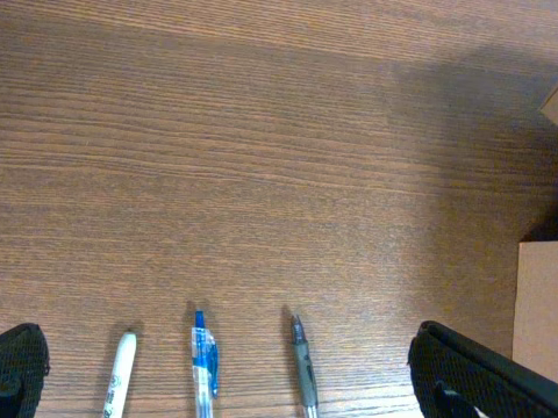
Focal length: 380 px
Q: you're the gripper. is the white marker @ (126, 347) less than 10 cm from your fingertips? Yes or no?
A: no
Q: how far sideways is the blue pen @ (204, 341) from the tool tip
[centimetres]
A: My estimate is 1.9 cm left.
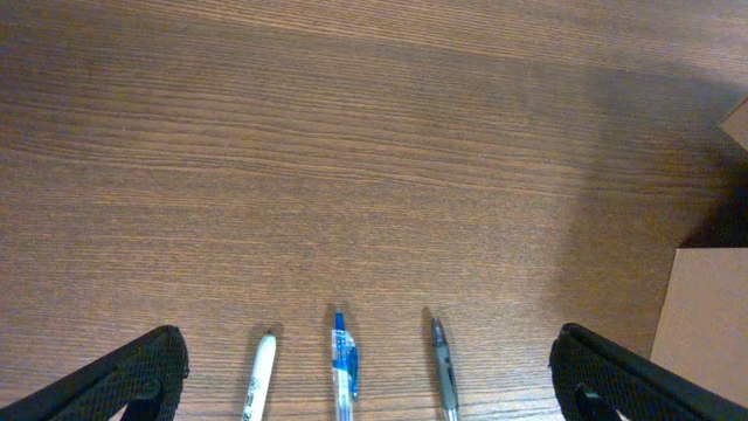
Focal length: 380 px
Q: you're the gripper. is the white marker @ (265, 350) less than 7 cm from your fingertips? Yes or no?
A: no
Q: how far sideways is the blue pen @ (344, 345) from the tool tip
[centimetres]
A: My estimate is 1.9 cm left.
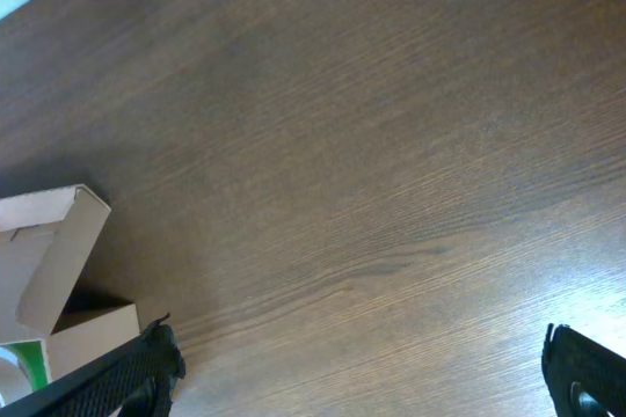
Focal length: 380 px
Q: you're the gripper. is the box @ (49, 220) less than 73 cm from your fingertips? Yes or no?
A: yes
